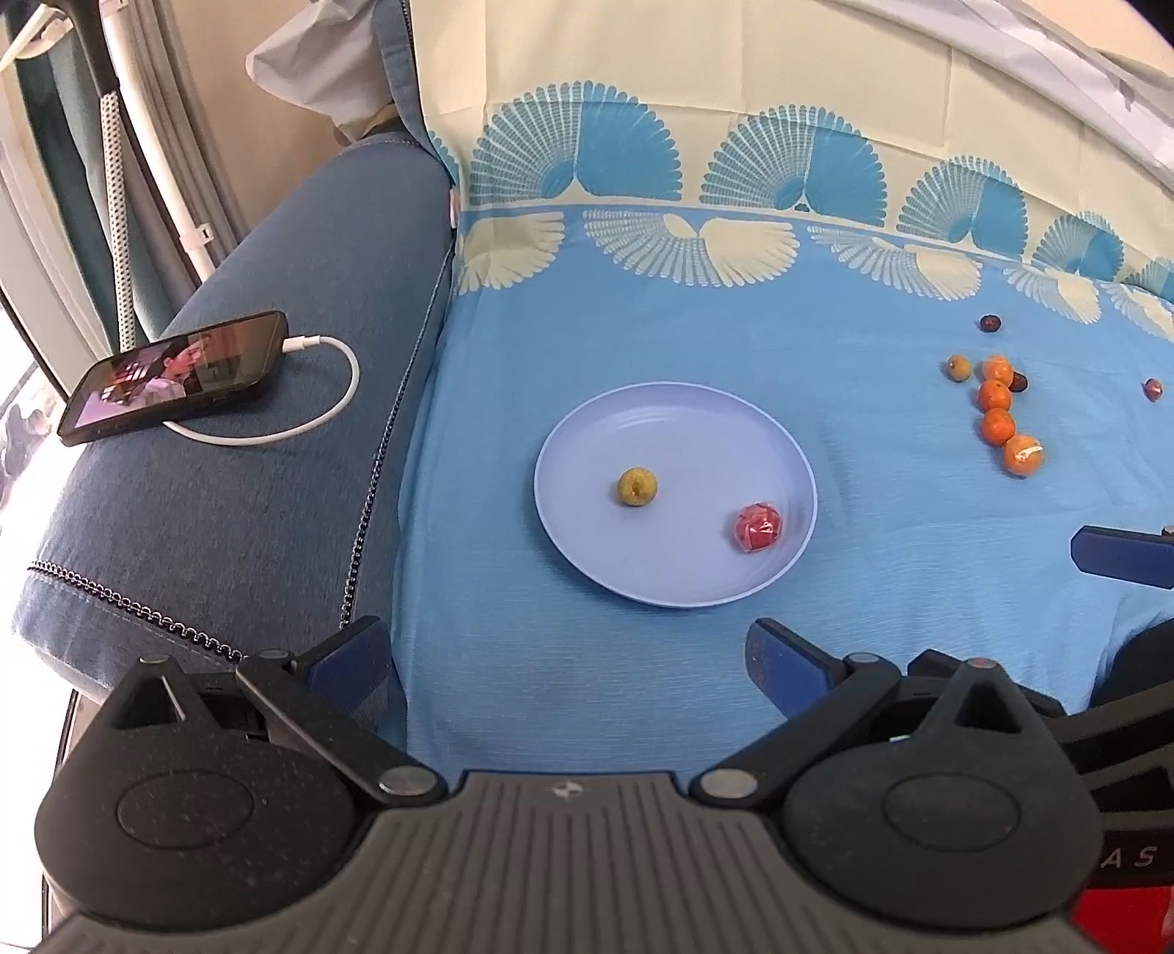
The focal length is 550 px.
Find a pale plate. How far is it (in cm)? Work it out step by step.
Pixel: (588, 441)
Opposite edges: (533, 480), (816, 509)
Span in pixels = sqrt((816 - 533)^2 + (509 - 480)^2) = 284 px
Real span ≈ 20.1 cm
Distance from the camera = focal length * real span / span in pixels = 550 * 20.1 / 284 = 38.9 cm
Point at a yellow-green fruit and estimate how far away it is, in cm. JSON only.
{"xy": [637, 486], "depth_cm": 37.7}
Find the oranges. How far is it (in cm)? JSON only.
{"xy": [999, 426], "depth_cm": 39.1}
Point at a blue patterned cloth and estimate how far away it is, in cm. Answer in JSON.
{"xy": [661, 331], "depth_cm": 52.4}
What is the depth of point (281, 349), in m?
0.274
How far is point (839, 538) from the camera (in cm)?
36.2
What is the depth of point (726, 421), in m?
0.424
